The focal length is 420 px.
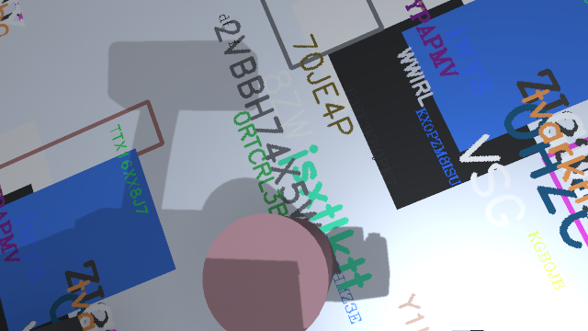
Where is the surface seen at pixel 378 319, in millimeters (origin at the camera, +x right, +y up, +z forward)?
(37, -67, 185)

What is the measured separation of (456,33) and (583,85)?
2.35 inches

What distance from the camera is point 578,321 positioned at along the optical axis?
17.5 centimetres

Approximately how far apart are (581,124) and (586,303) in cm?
7.6

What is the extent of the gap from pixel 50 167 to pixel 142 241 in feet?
0.209

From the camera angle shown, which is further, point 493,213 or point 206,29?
point 206,29

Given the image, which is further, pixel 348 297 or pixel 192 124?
pixel 192 124

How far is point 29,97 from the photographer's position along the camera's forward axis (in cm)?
22.4

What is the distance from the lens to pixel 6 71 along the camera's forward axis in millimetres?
228

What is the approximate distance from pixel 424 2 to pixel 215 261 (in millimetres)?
154

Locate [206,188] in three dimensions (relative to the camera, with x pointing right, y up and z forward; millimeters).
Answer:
(-42, -11, 204)

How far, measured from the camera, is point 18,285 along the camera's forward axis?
209mm

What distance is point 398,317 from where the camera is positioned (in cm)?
18.4

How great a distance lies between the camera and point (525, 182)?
186 mm

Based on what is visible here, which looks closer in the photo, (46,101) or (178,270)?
(178,270)

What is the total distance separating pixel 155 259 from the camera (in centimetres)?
20.2

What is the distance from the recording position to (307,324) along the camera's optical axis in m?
0.132
